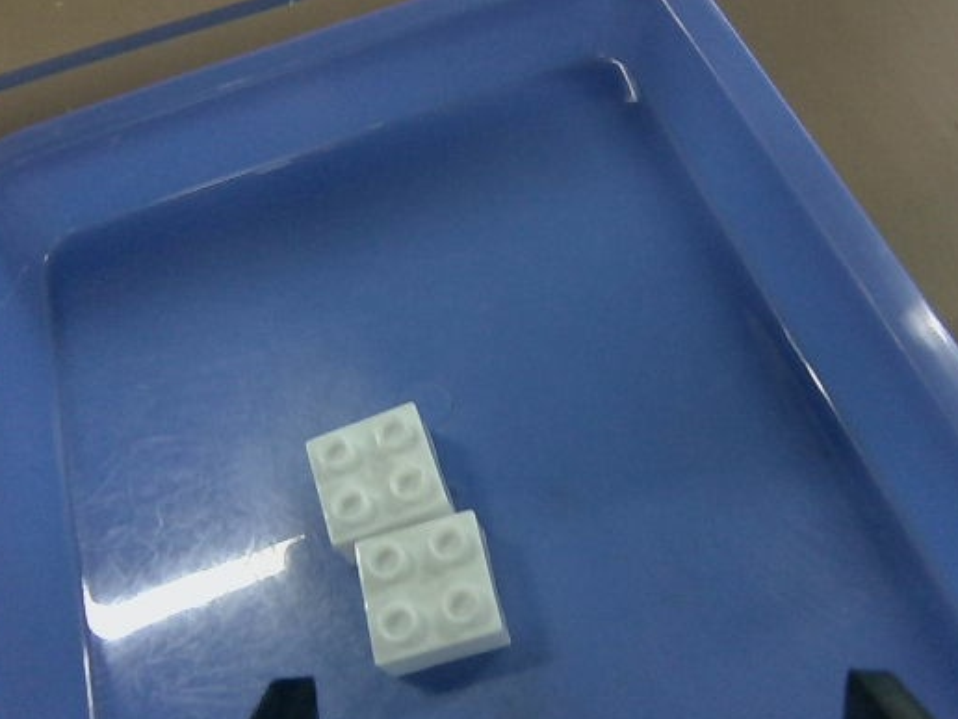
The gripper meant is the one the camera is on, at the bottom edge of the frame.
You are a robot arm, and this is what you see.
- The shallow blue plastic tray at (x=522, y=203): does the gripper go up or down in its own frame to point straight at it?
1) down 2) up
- 2) up
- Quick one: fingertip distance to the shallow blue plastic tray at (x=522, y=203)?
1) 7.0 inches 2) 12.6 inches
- 1) 7.0 inches
